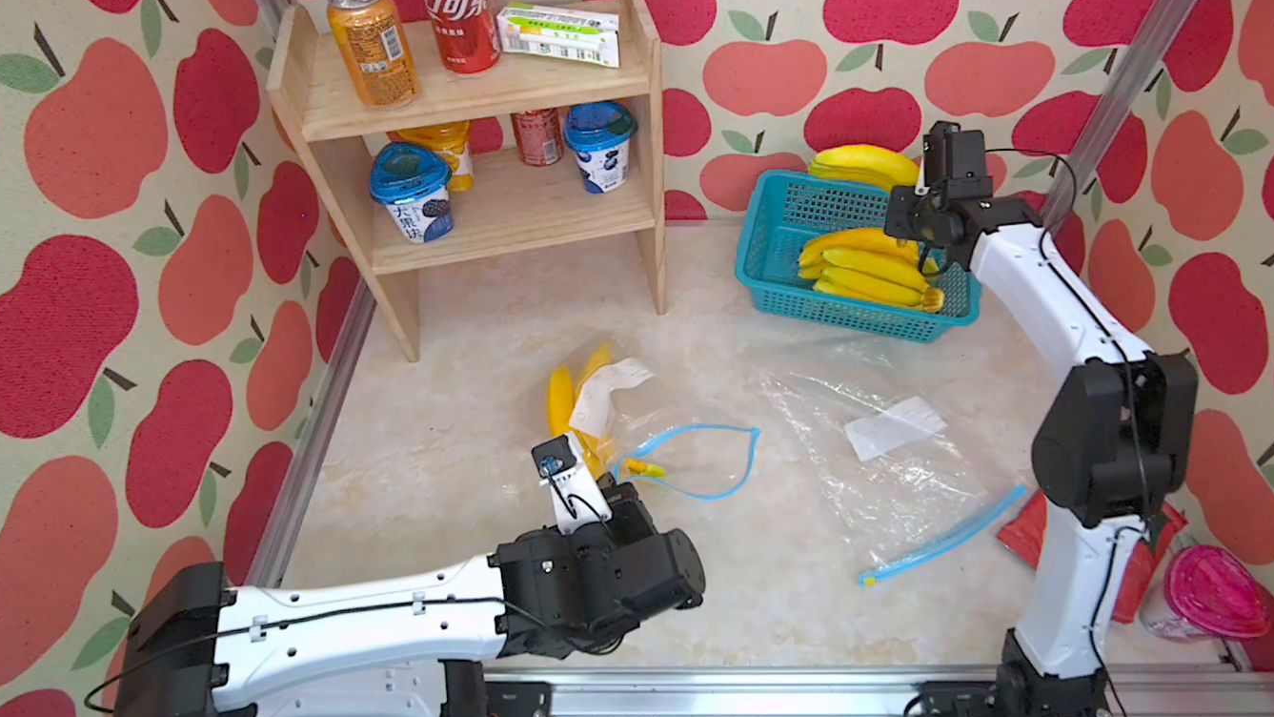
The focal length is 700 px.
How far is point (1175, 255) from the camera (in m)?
0.96
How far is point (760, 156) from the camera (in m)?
1.17
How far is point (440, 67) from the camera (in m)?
0.79
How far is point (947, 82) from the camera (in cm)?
106.3
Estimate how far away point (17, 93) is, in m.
0.57
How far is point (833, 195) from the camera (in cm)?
116.6
